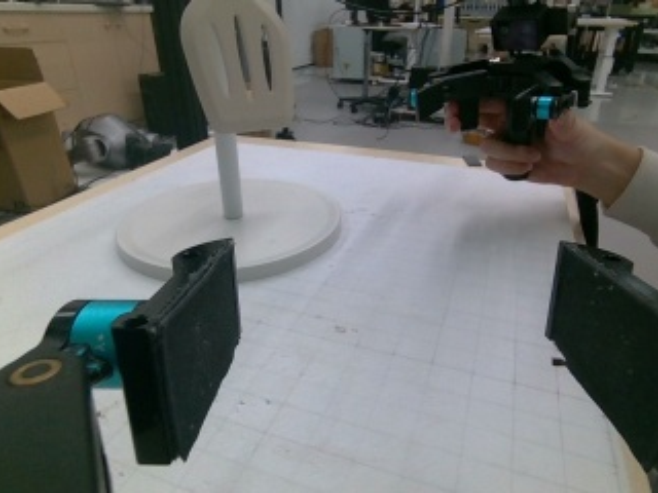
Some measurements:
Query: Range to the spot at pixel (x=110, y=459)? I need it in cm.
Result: That's 21.7 centimetres.
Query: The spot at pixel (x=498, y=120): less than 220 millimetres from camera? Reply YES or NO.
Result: NO
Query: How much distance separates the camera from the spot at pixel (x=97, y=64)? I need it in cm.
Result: The camera is 280.0 centimetres from the spot at pixel (x=97, y=64).
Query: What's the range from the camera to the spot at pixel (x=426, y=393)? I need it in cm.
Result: The camera is 24.7 centimetres from the spot at pixel (x=426, y=393).
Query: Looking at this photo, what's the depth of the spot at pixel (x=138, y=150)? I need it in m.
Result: 2.368 metres or so.
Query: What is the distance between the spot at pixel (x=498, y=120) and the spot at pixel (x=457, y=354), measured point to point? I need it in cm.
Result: About 23.9 centimetres.
